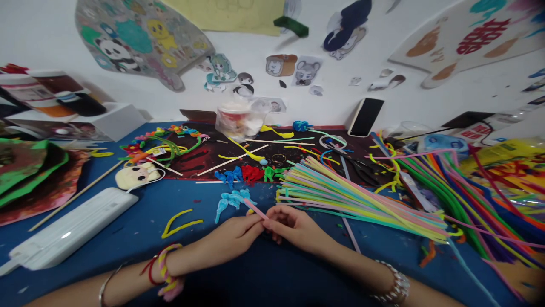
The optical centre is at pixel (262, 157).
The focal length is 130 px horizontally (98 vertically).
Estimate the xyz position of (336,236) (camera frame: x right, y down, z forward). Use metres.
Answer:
(0.149, 0.212, 0.271)

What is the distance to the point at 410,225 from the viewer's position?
25.7cm

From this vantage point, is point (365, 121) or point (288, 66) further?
point (365, 121)

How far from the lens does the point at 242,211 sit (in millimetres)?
280

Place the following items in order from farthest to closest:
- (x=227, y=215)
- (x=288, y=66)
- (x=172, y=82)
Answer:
(x=172, y=82), (x=288, y=66), (x=227, y=215)

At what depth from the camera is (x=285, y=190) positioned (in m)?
0.29

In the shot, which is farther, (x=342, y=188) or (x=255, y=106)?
(x=255, y=106)

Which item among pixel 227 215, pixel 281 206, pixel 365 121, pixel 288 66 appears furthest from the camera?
pixel 365 121

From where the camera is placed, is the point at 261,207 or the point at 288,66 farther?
the point at 288,66

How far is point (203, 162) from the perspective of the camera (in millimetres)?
363

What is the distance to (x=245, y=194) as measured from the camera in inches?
11.87

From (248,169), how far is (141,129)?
497 mm

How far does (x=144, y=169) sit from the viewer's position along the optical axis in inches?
12.45

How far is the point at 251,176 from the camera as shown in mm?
329

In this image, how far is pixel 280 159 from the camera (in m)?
0.39

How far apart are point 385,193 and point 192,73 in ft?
3.61

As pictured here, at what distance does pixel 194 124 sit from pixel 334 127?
553mm

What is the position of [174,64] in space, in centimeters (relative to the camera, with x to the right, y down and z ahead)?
(-23.7, -33.1, 36.4)

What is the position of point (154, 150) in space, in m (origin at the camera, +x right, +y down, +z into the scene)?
(-0.274, -0.021, 0.341)

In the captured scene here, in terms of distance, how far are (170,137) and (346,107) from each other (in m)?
0.62

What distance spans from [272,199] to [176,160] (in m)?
0.29

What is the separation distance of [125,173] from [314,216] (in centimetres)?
43.2

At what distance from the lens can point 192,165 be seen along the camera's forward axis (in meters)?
0.36
